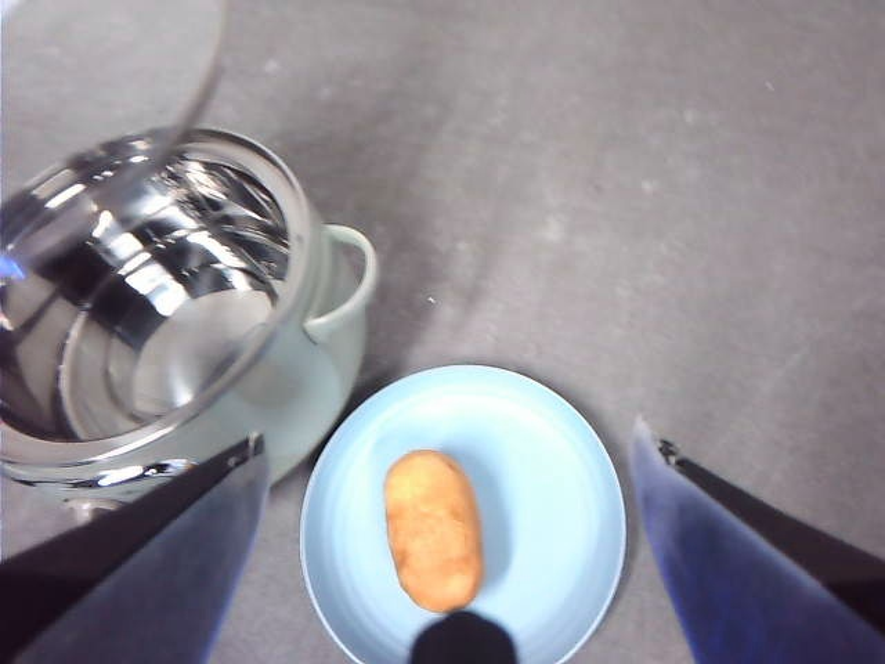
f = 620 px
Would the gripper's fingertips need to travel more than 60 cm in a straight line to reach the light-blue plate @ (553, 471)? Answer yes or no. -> no
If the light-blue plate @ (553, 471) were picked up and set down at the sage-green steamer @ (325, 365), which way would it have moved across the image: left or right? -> left
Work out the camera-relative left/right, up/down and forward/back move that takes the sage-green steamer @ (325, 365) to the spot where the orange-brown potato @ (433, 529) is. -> 6.9 cm to the right; 9.1 cm down; 3.7 cm back
